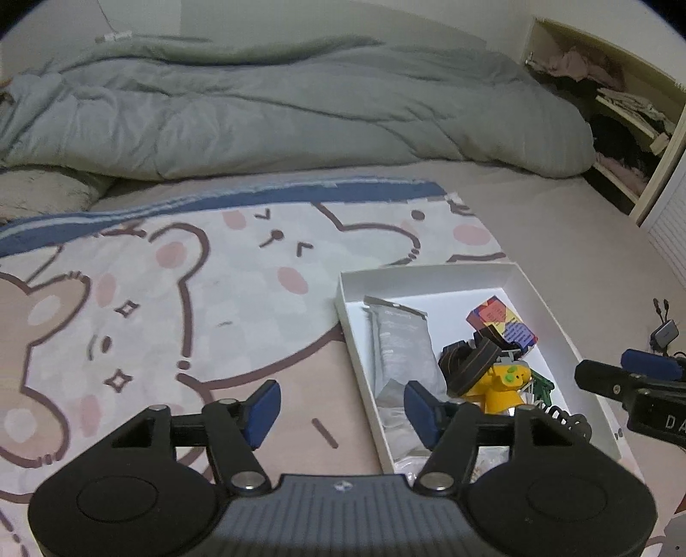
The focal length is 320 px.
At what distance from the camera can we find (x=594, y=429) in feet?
0.933

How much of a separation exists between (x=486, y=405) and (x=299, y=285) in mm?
260

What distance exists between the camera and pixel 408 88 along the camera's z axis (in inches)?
24.73

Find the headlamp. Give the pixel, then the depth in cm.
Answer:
(502,386), 28.6 cm

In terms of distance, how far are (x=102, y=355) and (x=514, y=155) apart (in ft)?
3.370

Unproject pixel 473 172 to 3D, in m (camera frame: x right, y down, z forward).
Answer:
(0.340, -0.366, 0.724)

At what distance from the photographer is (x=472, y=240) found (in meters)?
0.494

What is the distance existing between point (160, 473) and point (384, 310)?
0.324 m

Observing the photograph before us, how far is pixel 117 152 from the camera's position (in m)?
0.419

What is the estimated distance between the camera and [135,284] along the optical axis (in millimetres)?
356

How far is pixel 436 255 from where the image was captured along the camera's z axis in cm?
47.5

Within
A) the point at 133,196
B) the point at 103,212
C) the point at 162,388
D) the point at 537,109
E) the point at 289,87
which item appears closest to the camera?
the point at 162,388

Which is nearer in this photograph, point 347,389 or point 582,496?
point 582,496

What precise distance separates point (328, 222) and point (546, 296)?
0.388 m

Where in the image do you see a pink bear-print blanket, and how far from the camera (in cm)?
[172,300], 35.2 cm

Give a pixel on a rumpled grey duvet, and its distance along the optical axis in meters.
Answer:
[279, 112], 0.546 meters

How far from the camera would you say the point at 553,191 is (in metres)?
0.772

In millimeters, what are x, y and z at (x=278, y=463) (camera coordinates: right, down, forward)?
(-57, 135, 261)

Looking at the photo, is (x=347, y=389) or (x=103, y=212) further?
(x=103, y=212)

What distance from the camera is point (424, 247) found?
48.2cm
